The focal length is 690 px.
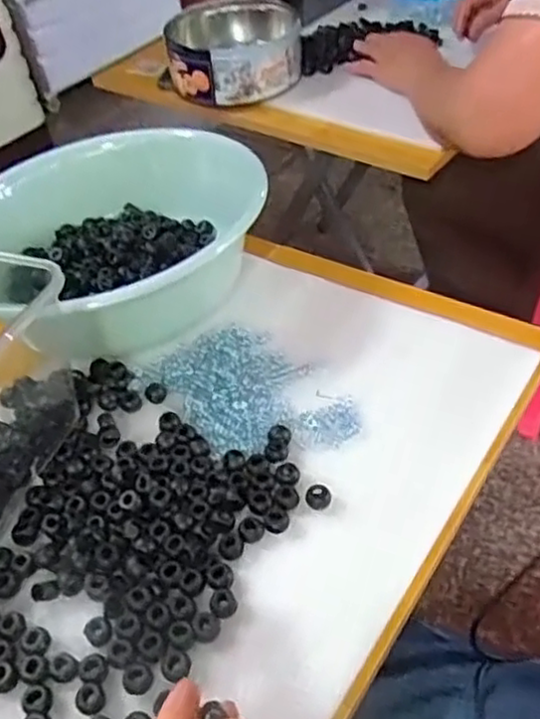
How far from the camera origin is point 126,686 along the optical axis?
15.79 inches

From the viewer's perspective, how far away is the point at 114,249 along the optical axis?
68.1 centimetres

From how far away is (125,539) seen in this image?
463 mm

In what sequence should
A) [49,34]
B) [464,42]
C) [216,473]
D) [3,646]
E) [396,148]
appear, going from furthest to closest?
1. [49,34]
2. [464,42]
3. [396,148]
4. [216,473]
5. [3,646]

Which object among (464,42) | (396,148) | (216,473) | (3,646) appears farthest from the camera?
(464,42)

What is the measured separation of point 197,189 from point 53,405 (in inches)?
12.48

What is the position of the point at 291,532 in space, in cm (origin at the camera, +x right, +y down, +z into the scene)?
(1.5, 11.9, 46.9)

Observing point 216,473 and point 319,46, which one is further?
point 319,46

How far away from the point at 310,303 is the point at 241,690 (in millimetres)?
350

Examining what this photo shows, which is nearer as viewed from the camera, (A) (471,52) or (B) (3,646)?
(B) (3,646)

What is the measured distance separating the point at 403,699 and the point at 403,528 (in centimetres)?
10.7

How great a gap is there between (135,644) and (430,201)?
27.58 inches

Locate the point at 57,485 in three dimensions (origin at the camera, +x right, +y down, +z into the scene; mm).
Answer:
(-158, 94, 509)

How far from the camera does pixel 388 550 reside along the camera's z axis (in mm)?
458

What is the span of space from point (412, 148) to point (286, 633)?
609mm

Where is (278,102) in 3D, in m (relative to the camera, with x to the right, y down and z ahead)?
(0.012, -0.339, 0.932)

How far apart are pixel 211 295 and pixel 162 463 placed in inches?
7.44

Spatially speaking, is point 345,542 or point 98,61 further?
point 98,61

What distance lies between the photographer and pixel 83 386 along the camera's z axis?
1.844 feet

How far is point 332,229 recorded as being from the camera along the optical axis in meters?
1.504

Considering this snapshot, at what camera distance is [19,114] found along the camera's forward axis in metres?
1.233

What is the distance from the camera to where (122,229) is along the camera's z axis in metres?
0.702

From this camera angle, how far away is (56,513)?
0.486 m
